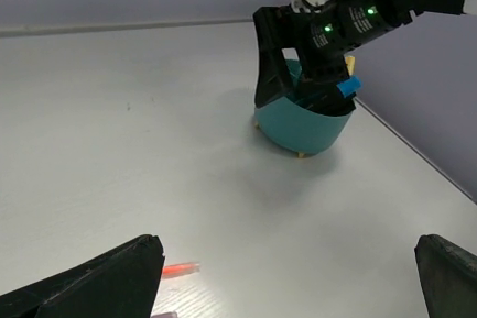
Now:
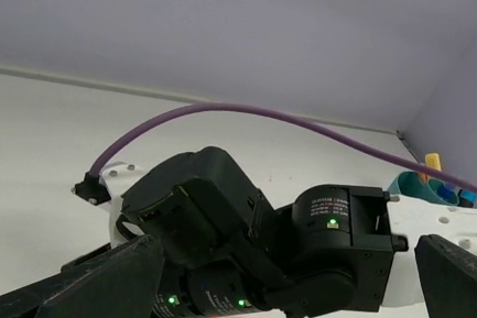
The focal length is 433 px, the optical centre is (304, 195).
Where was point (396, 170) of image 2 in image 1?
hidden
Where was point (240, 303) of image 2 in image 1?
moved
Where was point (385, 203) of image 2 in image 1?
moved
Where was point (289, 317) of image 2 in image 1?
moved
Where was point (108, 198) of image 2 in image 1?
moved
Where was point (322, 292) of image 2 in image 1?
moved
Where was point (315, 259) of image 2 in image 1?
moved
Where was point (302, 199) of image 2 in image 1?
moved
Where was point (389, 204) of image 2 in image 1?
moved
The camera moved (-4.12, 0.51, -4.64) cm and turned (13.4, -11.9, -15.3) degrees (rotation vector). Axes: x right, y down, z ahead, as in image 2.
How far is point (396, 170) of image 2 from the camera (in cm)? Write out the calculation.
Match in image 1: hidden, so can't triangulate
Depth by eye ≈ 95.1 cm
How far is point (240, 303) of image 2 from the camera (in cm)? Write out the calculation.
Match in image 1: it moved, so can't triangulate
Depth by eye ≈ 29.0 cm
